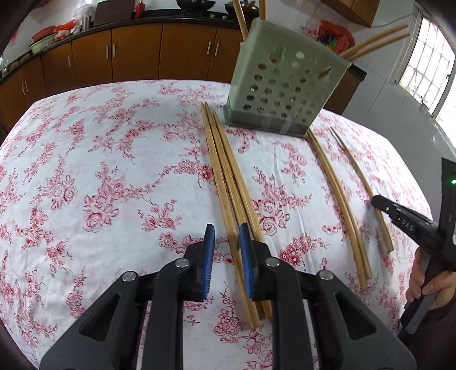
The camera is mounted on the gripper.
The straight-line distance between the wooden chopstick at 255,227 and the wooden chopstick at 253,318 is 0.072 m.
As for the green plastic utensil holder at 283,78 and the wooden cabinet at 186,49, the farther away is the wooden cabinet.
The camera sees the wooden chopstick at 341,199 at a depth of 0.180 m.
